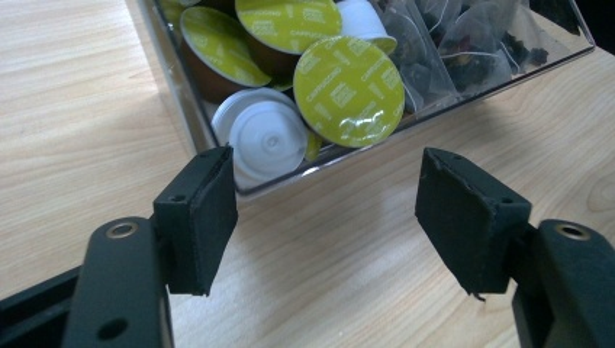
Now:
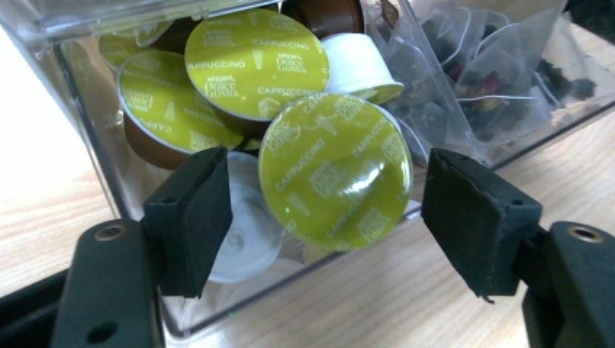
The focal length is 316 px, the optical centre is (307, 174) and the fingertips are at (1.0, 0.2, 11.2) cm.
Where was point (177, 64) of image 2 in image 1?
[219, 18]
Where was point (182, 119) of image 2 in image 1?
[228, 57]
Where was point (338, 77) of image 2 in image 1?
[347, 31]
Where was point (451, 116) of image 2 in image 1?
[435, 71]
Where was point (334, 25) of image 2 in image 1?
out of view
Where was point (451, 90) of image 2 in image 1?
[436, 49]
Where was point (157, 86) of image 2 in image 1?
[209, 31]
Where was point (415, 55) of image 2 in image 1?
[406, 24]
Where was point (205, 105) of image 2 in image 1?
[243, 50]
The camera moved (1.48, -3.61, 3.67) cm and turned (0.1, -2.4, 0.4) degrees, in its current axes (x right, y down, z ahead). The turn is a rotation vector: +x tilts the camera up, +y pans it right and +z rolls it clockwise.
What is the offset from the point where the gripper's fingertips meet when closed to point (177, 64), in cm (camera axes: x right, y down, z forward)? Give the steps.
Match in image 1: (219, 18)
Lens distortion: small
Corrected for the turn = (219, 18) rotated by (-0.1, 2.4, -0.4) degrees = (232, 21)
Parallax in x = 232 - 177 = 55 px
Pixels from centre = 232 - 307 = -75 px
Depth = (focal length × move right - pixels from centre × move ahead) / parallax = (316 × 1.48 - (-75) × 3.67) / 55 = (467.68 - (-275.25)) / 55 = 742.93 / 55 = 13.5 cm
Right of the camera = (x - centre x) × depth / focal length = (177 - 307) × 13.5 / 316 = -5.6 cm
Down from the camera = (y - centre y) × depth / focal length = (64 - 174) × 13.5 / 316 = -4.7 cm
Offset = (right, down, depth) - fingertips = (-5.6, -4.7, 13.5) - (1.0, 0.2, 11.2) = (-6.6, -4.9, 2.3) cm
Is that point where the fingertips would close? no
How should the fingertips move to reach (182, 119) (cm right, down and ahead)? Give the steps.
Match in image 1: (228, 57)
Lens distortion: small
Corrected for the turn = (228, 57) rotated by (-0.1, 2.4, -0.4) degrees = (241, 59)
Parallax in y = 59 - 119 = -60 px
Pixels from centre = 59 - 174 = -115 px
Depth = (focal length × move down - pixels from centre × move ahead) / parallax = (316 × (-3.61) - (-115) × 3.67) / (-60) = (-1140.76 - (-422.05)) / (-60) = -718.71 / (-60) = 12.0 cm
Right of the camera = (x - centre x) × depth / focal length = (182 - 307) × 12.0 / 316 = -4.7 cm
Down from the camera = (y - centre y) × depth / focal length = (119 - 174) × 12.0 / 316 = -2.1 cm
Offset = (right, down, depth) - fingertips = (-4.7, -2.1, 12.0) - (1.0, 0.2, 11.2) = (-5.7, -2.3, 0.8) cm
Is that point where the fingertips would close? no
